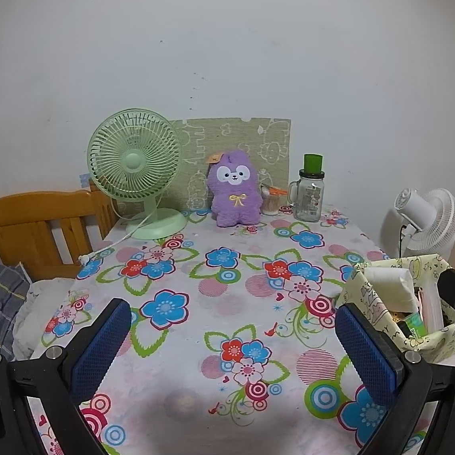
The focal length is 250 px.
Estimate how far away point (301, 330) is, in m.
0.339
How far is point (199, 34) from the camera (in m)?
0.551
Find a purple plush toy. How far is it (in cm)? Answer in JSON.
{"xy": [235, 190], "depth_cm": 65.2}
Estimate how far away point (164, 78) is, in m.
0.604
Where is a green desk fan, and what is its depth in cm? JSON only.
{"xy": [137, 167], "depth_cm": 48.9}
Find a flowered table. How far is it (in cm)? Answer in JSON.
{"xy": [213, 291], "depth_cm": 43.1}
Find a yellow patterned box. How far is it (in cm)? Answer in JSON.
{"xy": [425, 341], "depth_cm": 18.0}
